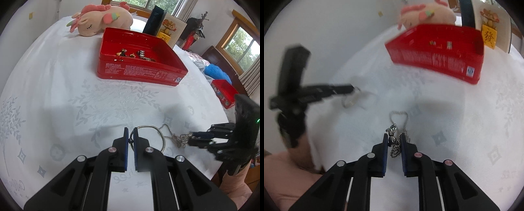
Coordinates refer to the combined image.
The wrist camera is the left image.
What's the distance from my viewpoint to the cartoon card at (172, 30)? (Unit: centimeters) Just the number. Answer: 36.9
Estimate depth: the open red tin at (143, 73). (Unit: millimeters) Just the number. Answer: 233
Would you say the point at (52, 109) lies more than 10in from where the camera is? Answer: Nope.
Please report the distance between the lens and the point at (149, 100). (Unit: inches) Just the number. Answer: 9.2
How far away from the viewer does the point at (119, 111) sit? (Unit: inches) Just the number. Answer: 7.8
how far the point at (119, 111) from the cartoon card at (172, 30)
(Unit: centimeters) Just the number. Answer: 49.4
